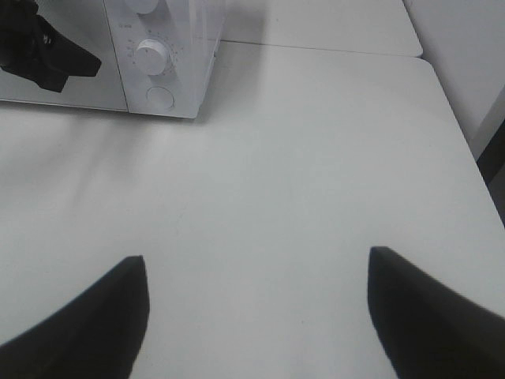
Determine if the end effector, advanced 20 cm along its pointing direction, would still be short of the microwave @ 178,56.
yes
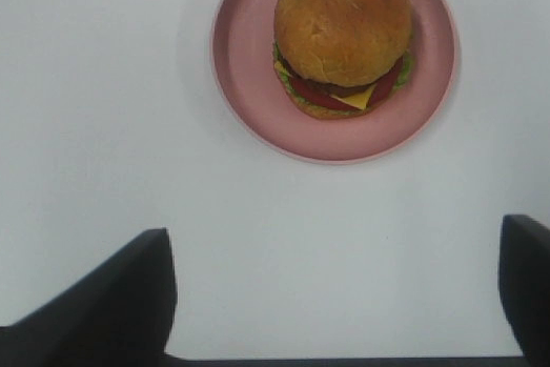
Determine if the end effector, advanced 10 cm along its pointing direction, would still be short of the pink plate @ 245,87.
yes
